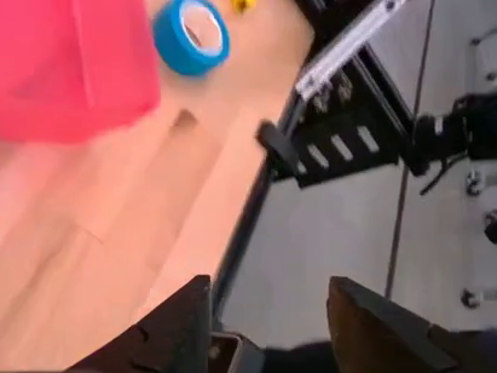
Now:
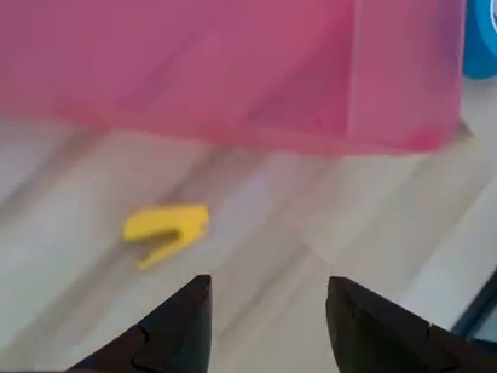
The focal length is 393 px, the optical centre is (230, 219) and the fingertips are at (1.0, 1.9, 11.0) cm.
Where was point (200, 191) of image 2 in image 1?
out of view
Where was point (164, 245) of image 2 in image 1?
out of view
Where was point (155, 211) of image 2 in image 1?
out of view
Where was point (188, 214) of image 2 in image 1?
out of view
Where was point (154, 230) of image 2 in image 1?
out of view
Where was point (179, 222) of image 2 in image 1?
out of view
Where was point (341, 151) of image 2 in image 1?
[87, 129]
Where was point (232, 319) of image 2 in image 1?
[12, 302]
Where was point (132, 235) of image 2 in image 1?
out of view
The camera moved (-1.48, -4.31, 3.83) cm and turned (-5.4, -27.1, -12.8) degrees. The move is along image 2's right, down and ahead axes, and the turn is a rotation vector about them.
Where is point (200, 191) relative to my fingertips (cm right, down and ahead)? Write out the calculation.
Same point in image 1: out of view, so can't triangulate
Depth ≈ 19.7 cm
Right of the camera = (x - centre x) * depth / focal length = (200 - 230) * 19.7 / 393 = -1.5 cm
Down from the camera = (y - centre y) * depth / focal length = (191 - 219) * 19.7 / 393 = -1.4 cm
From the fingertips = (right, down, depth) - fingertips = (-1.5, -1.4, 19.7) - (1.0, 1.9, 11.0) = (-2.5, -3.3, 8.7) cm
Would the fingertips close on that exact spot? no
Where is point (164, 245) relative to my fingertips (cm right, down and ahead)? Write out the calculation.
Same point in image 1: out of view, so can't triangulate
Depth ≈ 19.0 cm
Right of the camera = (x - centre x) * depth / focal length = (164 - 230) * 19.0 / 393 = -3.2 cm
Down from the camera = (y - centre y) * depth / focal length = (245 - 219) * 19.0 / 393 = 1.3 cm
From the fingertips = (right, down, depth) - fingertips = (-3.2, 1.3, 19.0) - (1.0, 1.9, 11.0) = (-4.2, -0.6, 8.0) cm
Would the fingertips close on that exact spot? no
